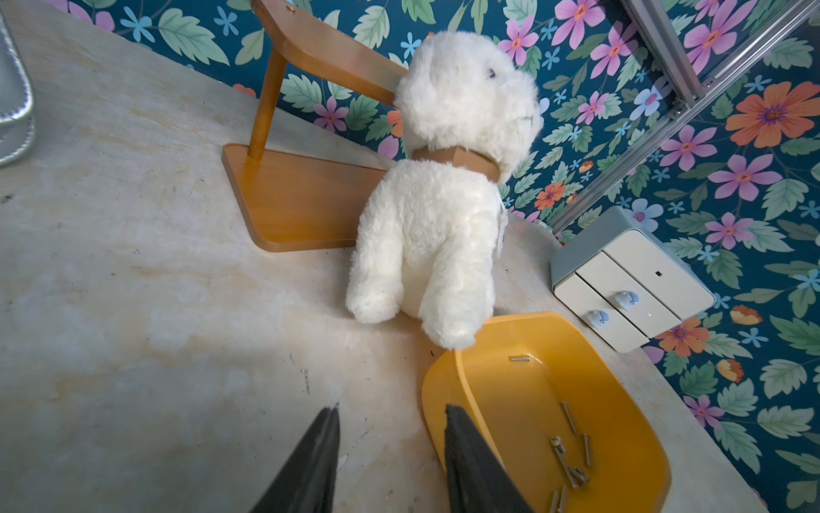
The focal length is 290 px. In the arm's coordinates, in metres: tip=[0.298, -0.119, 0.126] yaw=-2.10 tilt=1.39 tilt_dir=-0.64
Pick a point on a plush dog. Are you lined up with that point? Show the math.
Plush dog: at (444, 213)
Spot straight below the gripper: (291, 504)
Offset right in the picture ≈ 0.037 m
Offset up in the picture ≈ 0.145 m
Picture right, in the arm's axes = (cos(yaw), sin(yaw)) = (cos(-2.10), sin(-2.10)) = (-0.505, -0.863)
Picture up, in the arm's axes = (-sin(yaw), cos(yaw)) = (0.863, -0.505)
Move = offset right × picture right + offset up × picture up = 0.037 × (-0.505, -0.863) + 0.145 × (0.863, -0.505) = (0.106, -0.105) m
Target = tip + move = (0.298, -0.119) + (0.106, -0.105) = (0.404, -0.224) m
Distance to move = √(0.106² + (-0.105)²) = 0.149 m
Lined up (within 0.02 m)? 0.149 ≥ 0.02, so no
